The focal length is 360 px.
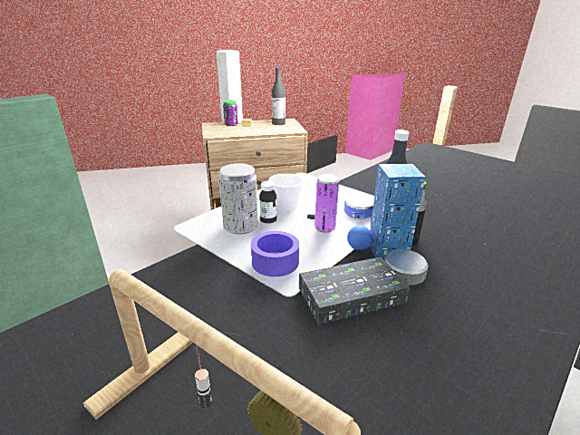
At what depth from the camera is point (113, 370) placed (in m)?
0.541

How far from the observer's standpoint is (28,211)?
1.510 meters

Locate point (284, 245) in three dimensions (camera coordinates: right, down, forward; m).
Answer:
(-0.013, 0.061, 0.797)

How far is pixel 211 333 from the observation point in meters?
0.359

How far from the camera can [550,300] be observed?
68.3 centimetres

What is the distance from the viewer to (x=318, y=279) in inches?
26.30

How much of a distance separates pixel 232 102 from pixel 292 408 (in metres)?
1.866

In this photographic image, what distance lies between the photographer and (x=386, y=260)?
0.735m

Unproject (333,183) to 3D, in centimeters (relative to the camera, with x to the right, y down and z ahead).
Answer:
(9.7, -7.7, 82.4)

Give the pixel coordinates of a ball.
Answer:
(359, 237)

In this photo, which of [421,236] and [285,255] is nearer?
[285,255]

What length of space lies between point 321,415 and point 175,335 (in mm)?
365

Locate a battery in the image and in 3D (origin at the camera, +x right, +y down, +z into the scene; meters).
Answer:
(203,388), at (-0.096, 0.190, 0.405)

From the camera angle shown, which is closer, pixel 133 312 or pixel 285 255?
pixel 133 312

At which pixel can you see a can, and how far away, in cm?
(408, 265), 71.6 cm

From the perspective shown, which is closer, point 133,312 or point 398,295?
point 133,312

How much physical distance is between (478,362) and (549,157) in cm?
217.4

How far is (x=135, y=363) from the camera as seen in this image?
512mm

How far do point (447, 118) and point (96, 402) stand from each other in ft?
6.383

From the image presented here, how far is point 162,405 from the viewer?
1.614 ft
